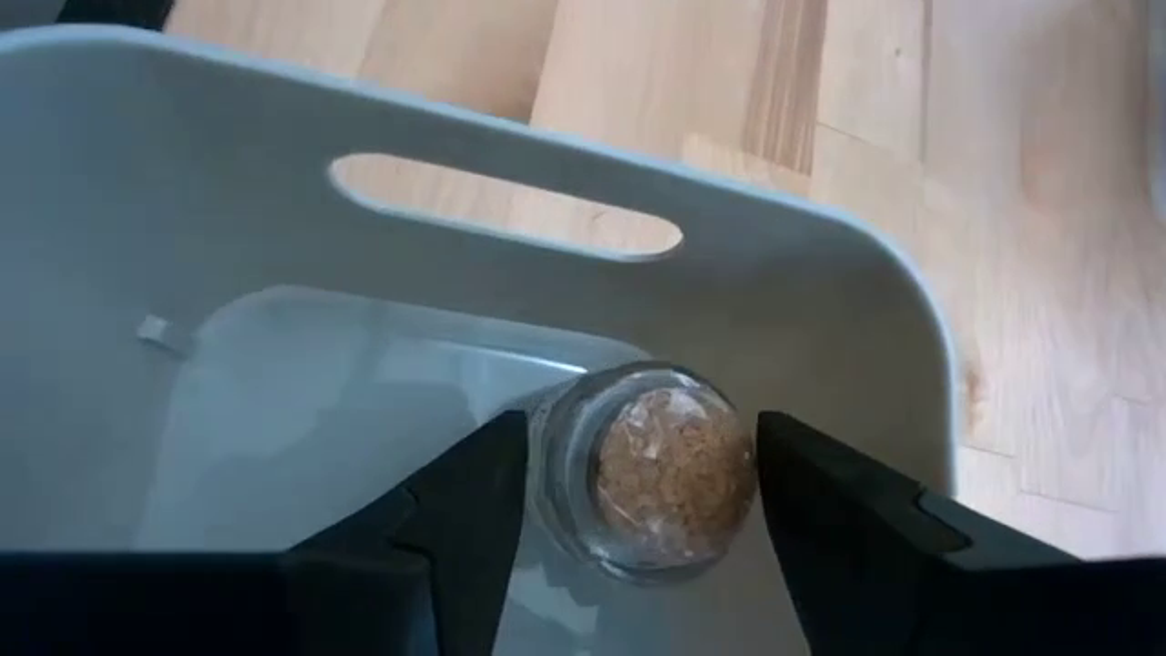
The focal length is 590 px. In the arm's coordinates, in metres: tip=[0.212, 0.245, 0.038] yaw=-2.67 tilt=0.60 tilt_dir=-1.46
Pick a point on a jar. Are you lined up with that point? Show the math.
Jar: at (642, 489)
Spot straight below the gripper: (641, 430)
Offset right in the picture ≈ -0.005 m
Offset up in the picture ≈ -0.010 m
Picture right, in the arm's axes = (cos(yaw), sin(yaw)) = (cos(-2.67), sin(-2.67)) = (-0.891, -0.454)
Picture up, in the arm's axes = (-sin(yaw), cos(yaw)) = (0.454, -0.891)
Move = offset right · picture right + offset up · picture up = -0.005 · (-0.891, -0.454) + (-0.010) · (0.454, -0.891) = (0.000, 0.011) m
New position = tip + move = (0.212, 0.245) + (0.000, 0.011) = (0.212, 0.256) m
Distance to move = √(0.000² + 0.011²) = 0.011 m
Lined up (within 0.02 m)? 0.011 < 0.02, so yes
